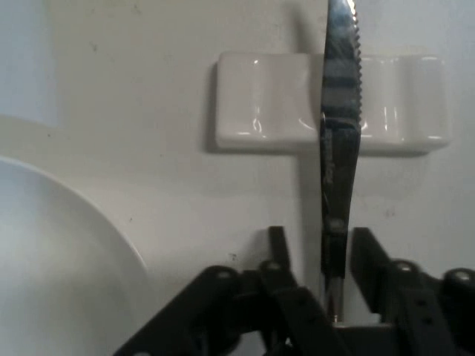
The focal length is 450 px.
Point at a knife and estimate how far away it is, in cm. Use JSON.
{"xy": [340, 130], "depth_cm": 18.9}
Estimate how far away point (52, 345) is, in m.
0.19
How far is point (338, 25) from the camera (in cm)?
18.5
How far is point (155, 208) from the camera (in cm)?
20.3
